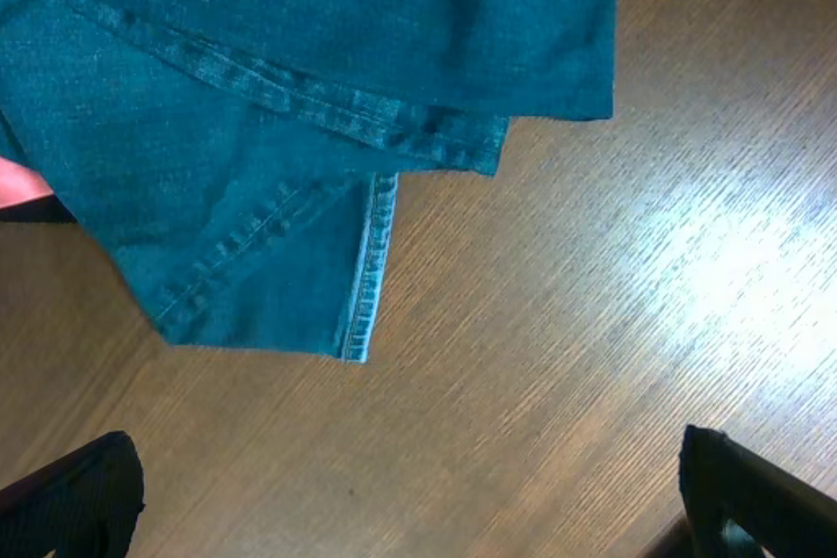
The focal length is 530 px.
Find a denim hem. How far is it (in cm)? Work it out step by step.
Pixel: (367, 293)
Edges: (353, 361), (387, 176)
Size in the image = √((387 - 353)² + (361 - 176)²) = 188 px
Physical size ≈ 10.2 cm
Depth = focal length × physical size / size in the image = 530 × 10.2 / 188 = 28.8 cm
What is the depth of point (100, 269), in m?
0.29
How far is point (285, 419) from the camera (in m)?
0.31
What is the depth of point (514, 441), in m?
0.31
